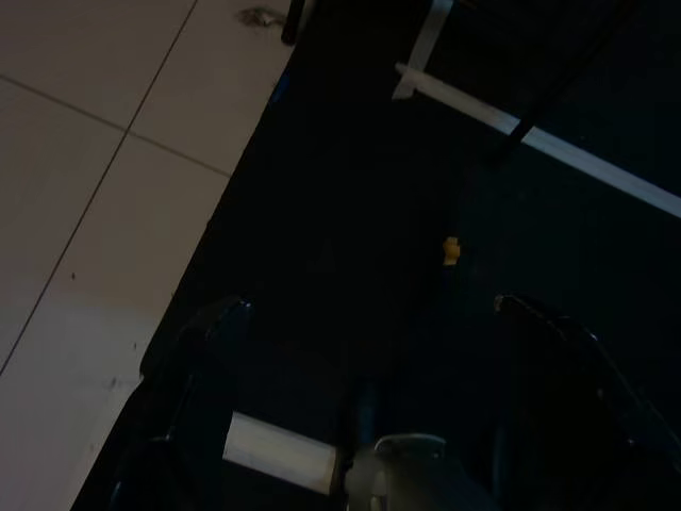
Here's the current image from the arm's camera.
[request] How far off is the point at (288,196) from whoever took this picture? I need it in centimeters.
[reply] Approximately 72.0 centimeters
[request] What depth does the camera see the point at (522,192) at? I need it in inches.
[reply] Approximately 30.6 inches
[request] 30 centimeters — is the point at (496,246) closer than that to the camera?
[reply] No
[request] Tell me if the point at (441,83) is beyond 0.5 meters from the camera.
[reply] Yes
